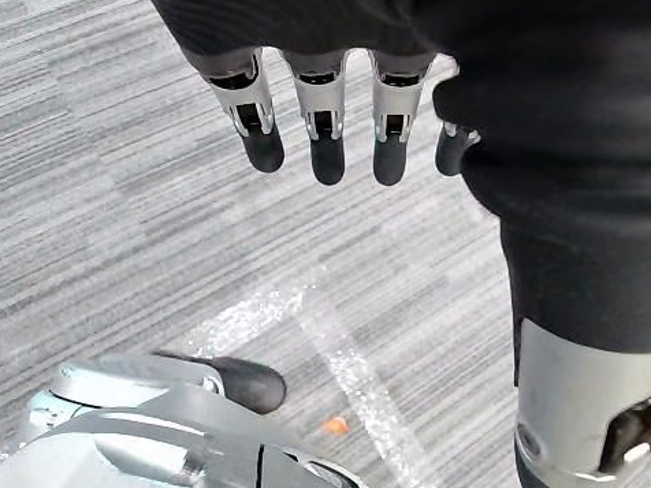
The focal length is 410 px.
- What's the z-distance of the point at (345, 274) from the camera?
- 60 cm
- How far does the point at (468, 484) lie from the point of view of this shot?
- 55 cm
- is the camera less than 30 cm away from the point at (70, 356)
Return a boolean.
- False
